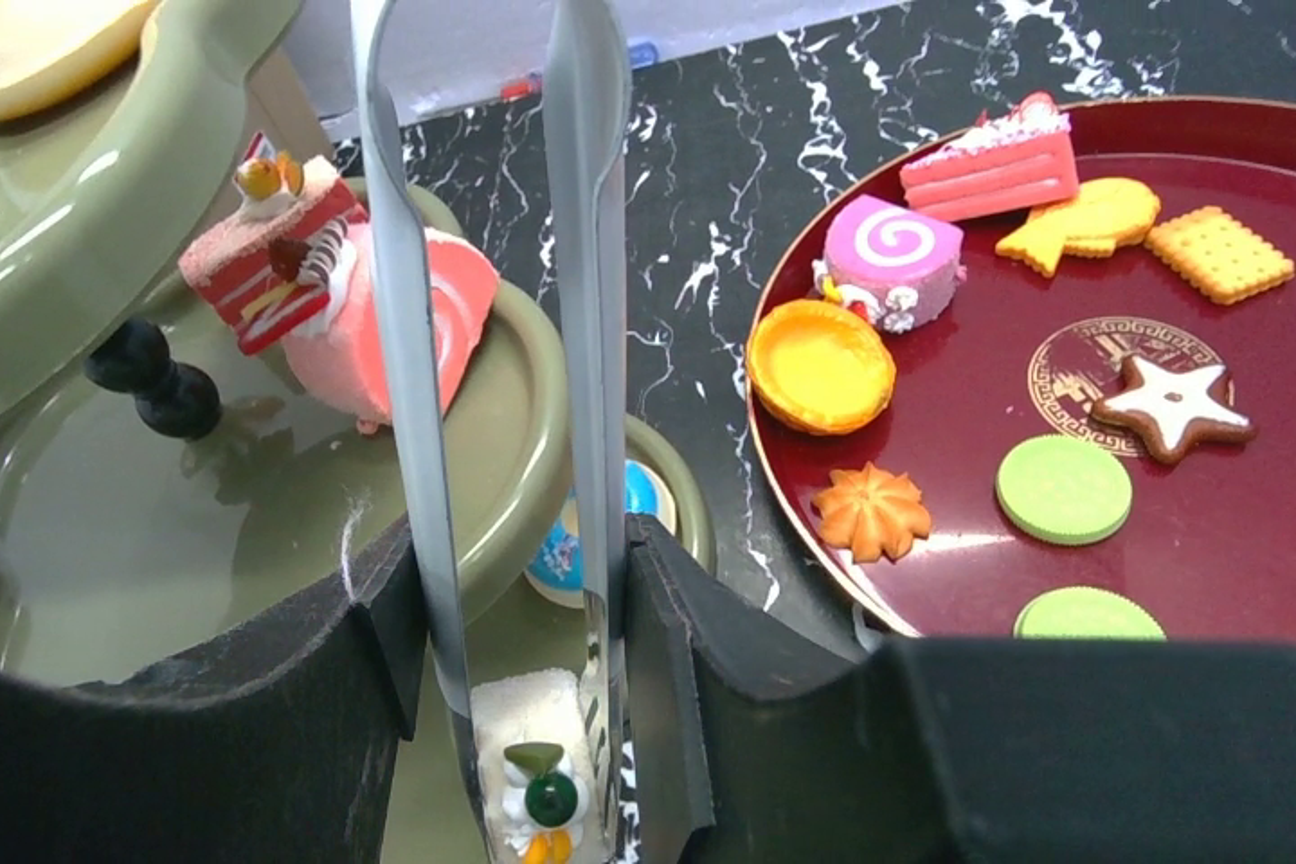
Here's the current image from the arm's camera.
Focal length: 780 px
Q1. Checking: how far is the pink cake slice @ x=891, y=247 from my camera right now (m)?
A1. 0.35 m, roughly.

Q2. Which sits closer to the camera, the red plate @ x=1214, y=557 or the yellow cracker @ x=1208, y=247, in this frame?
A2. Looks like the red plate.

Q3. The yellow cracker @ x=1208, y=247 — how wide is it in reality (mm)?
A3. The yellow cracker @ x=1208, y=247: about 47 mm.

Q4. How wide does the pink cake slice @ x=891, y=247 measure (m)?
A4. That'd be about 0.06 m.

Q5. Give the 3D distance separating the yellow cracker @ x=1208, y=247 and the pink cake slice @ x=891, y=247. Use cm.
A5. That's roughly 13 cm.

